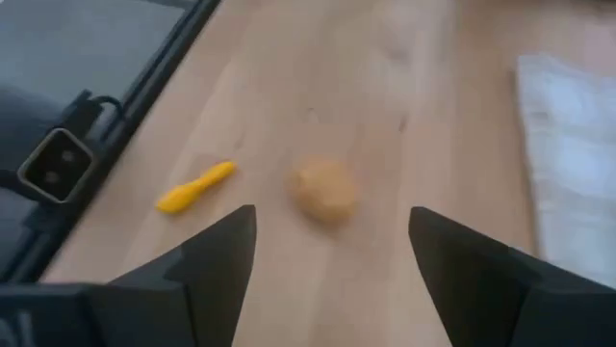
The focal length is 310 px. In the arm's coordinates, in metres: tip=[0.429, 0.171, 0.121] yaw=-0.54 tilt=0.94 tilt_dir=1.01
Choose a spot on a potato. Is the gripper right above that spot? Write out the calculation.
Potato: pixel (325, 191)
Where the gripper would land: (317, 299)
Gap right in the image: about 0.005 m
Gap up in the image: about 0.066 m
Image right, in the arm's axes = (cos(yaw), sin(yaw)) = (cos(-0.54), sin(-0.54)) = (0.858, -0.514)
Image up, in the arm's axes = (-sin(yaw), cos(yaw)) = (0.514, 0.858)
Move = gap right * image right + gap up * image up = 0.005 * (0.858, -0.514) + 0.066 * (0.514, 0.858) = (0.038, 0.054) m
Goal = tip + move = (0.429, 0.171) + (0.038, 0.054) = (0.467, 0.225) m
Distance to move = sqrt(0.038^2 + 0.054^2) = 0.066 m
Lined up (within 0.02 m)? 0.066 >= 0.02, so no
